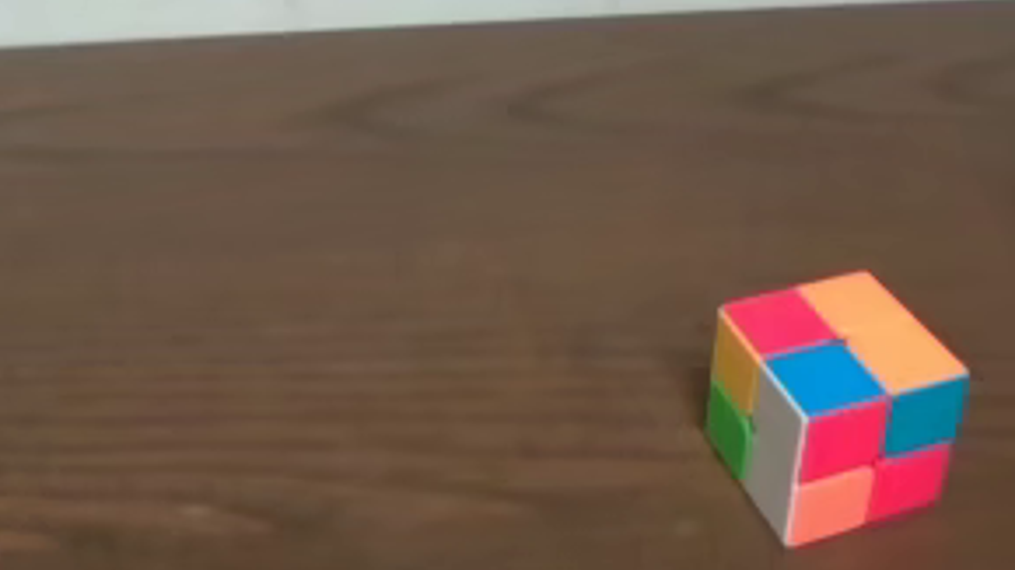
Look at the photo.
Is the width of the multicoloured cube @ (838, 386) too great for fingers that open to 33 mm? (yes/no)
yes
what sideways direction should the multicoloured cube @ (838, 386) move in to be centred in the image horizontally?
left
